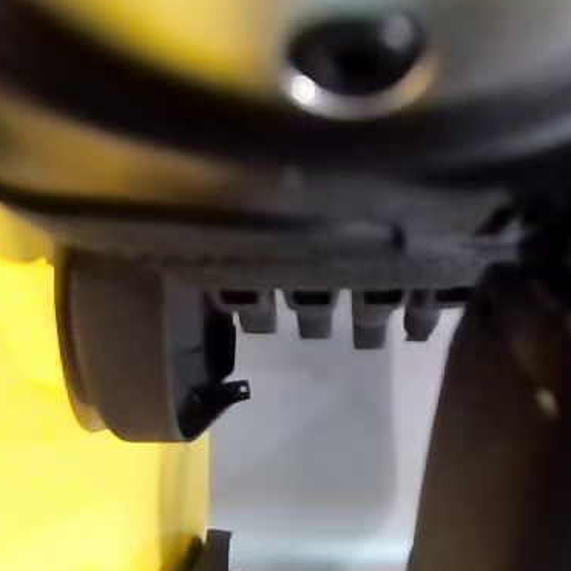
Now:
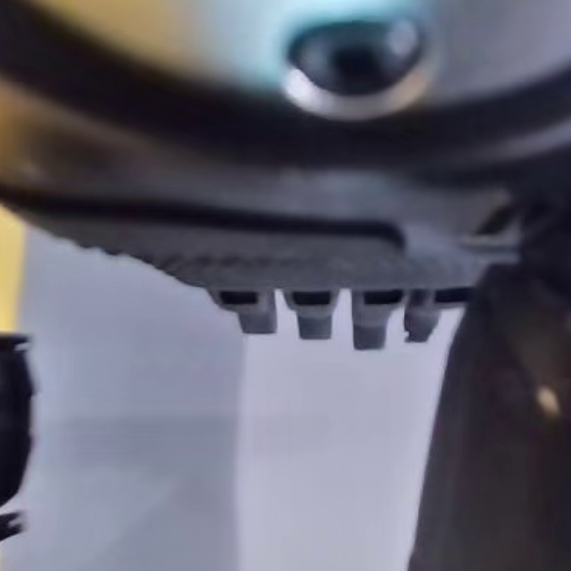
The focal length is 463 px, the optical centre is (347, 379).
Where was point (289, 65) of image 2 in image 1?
moved
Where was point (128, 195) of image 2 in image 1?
on the gripper
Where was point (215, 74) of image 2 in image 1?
moved
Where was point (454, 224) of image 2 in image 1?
on the gripper
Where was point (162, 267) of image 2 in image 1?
on the gripper
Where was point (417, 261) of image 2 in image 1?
on the gripper
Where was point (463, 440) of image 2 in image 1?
on the gripper
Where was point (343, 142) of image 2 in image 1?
moved
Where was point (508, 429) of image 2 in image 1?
on the gripper
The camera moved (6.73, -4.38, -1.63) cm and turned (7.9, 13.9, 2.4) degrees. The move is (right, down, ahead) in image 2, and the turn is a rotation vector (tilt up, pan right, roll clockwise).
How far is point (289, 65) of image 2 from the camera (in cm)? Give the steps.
In image 1: it moved, so can't triangulate
Depth ≈ 4.5 cm
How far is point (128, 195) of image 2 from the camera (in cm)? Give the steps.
In image 1: it moves with the camera, so can't triangulate
Depth ≈ 5.3 cm
